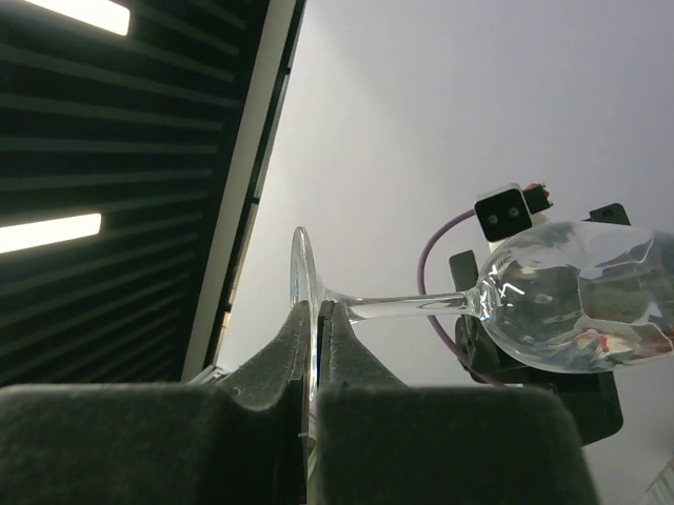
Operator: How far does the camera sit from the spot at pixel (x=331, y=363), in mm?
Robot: 88 mm
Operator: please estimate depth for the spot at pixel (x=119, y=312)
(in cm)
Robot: 250.2 cm
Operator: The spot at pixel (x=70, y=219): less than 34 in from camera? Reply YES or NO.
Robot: NO
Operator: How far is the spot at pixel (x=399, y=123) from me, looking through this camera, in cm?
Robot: 74.1 cm
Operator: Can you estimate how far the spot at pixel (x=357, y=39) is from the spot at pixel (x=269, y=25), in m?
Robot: 2.142 m
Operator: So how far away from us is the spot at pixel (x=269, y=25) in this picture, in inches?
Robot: 100.0 in
